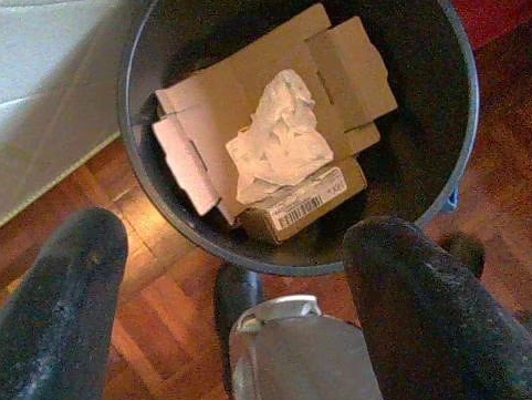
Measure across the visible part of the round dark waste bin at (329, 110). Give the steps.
Real size ≈ 28.7 cm
Opposite edges: (120, 110), (477, 110)
Size in the image = 477 - 120 = 357 px
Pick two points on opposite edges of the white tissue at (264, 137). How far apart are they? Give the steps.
Real size ≈ 9.7 cm
Opposite edges: (229, 153), (314, 116)
Size in the image = sqrt((314 - 229)^2 + (153 - 116)^2) = 93 px
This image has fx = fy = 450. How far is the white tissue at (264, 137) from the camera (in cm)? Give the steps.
Distance = focal length * real size / size in the image = 450 * 9.7 / 93 = 46.9 cm
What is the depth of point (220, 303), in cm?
61.6
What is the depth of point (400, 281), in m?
0.076
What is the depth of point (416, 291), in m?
0.072
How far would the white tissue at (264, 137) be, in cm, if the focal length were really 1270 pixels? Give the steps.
Distance = focal length * real size / size in the image = 1270 * 9.7 / 93 = 132.5 cm
